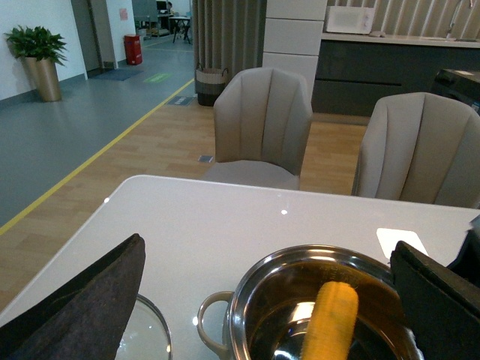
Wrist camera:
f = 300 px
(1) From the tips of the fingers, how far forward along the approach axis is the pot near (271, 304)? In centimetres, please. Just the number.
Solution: 17.7
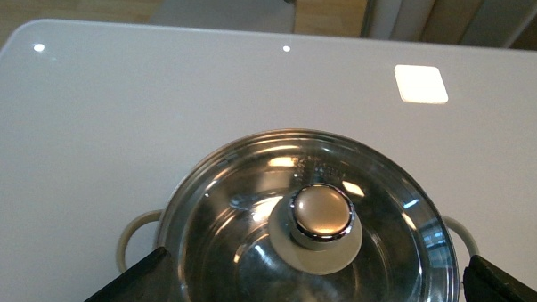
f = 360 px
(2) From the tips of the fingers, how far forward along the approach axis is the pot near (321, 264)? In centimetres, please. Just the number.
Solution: 11.2
